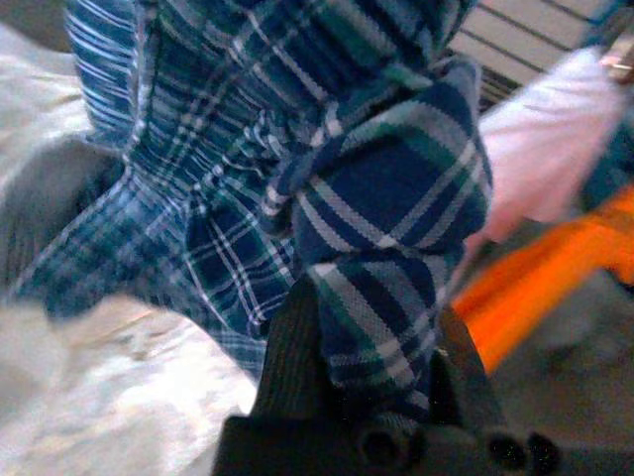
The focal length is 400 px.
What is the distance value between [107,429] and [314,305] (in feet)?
2.56

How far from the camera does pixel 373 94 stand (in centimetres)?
6.2

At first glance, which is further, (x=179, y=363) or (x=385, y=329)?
(x=179, y=363)

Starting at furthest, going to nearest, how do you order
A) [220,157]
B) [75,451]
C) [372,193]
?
1. [75,451]
2. [220,157]
3. [372,193]

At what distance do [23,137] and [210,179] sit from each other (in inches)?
46.44

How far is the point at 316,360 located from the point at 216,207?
0.07 metres

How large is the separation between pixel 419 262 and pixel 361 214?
11 mm

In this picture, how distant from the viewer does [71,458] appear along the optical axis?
0.64m

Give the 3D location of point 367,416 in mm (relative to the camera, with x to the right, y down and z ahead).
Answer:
(8, 29, 63)

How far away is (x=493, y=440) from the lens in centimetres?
6.2

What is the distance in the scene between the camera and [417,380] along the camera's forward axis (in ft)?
0.21

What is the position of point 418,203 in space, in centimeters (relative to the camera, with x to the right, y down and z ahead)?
(1.5, -0.4, 5.8)

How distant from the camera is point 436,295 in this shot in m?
0.06

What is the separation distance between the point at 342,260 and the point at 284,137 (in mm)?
32

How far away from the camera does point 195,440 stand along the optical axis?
0.71 m

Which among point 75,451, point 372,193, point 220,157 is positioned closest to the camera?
point 372,193

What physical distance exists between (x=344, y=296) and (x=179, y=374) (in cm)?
81.1

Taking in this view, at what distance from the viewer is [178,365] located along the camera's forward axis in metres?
0.79

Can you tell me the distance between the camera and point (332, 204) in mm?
60

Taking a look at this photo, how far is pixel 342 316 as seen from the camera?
0.06m

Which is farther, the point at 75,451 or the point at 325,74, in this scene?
the point at 75,451

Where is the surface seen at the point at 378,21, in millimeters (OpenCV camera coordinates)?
(9, -31, 59)

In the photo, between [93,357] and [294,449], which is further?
[93,357]
